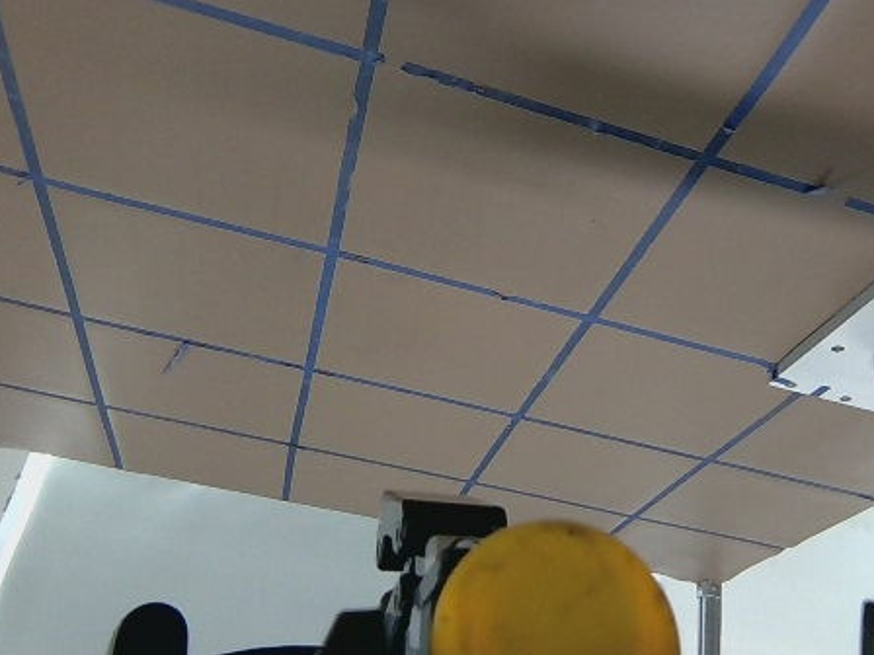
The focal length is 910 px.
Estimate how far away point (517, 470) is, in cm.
117.7
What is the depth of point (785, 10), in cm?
52.4
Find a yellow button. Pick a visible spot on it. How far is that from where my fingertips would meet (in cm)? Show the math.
Where the fingertips would meet: pixel (618, 638), depth ≈ 16.0 cm
Yellow button: pixel (555, 638), depth ≈ 12.6 cm
Forward = object depth - fingertip depth = 12.6 - 16.0 = -3.4 cm
Right of the fingertips ≈ -1.1 cm
Down from the fingertips ≈ -1.2 cm
Distance = √(forward² + right² + down²) = √((-3.4)² + (-1.1)² + (-1.2)²) = 3.8 cm
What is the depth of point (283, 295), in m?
0.853
